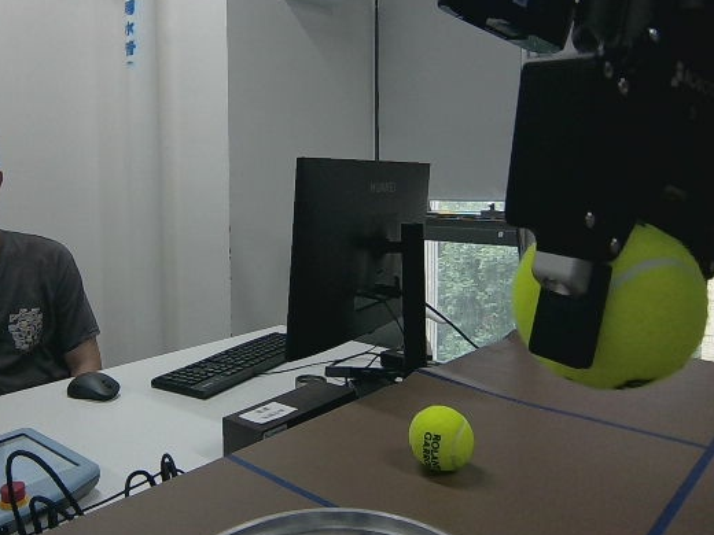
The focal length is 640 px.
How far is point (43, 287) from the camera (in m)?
1.462
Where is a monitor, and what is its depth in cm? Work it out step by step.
Position in the image: (356, 281)
Opposite edges: (356, 338), (364, 161)
Apparent size = √((364 − 356)² + (338 − 161)²) = 177 px
True size ≈ 31.7 cm
Depth = focal length × true size ÷ apparent size = 640 × 31.7 ÷ 177 = 114.6 cm
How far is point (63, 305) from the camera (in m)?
1.483
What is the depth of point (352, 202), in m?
1.082
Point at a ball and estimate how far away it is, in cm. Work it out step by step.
Position in the image: (442, 436)
Opposite edges: (442, 405), (442, 471)
Apparent size = 471 − 405 = 66 px
True size ≈ 6.8 cm
Depth = focal length × true size ÷ apparent size = 640 × 6.8 ÷ 66 = 65.9 cm
